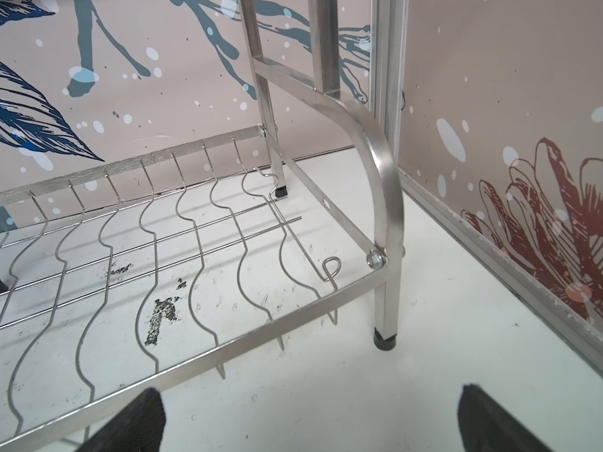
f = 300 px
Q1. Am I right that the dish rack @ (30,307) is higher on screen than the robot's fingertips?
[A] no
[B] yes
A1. [B] yes

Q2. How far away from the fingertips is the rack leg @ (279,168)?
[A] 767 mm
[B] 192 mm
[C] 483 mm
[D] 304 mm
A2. [D] 304 mm

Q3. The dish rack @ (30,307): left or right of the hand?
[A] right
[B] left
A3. [B] left

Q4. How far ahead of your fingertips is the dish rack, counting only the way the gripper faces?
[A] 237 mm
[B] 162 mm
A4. [B] 162 mm

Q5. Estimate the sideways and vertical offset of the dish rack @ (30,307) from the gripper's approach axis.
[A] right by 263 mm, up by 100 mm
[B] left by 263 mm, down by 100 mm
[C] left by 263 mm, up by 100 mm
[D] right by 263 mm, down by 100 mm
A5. [B] left by 263 mm, down by 100 mm

